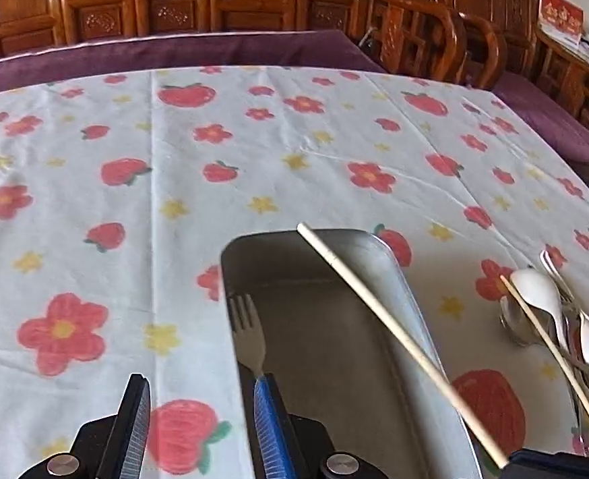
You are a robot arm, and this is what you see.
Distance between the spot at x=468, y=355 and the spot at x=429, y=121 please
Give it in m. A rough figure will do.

roughly 0.40 meters

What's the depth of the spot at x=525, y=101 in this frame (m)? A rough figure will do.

roughly 1.09 meters

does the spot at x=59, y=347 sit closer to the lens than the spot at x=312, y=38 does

yep

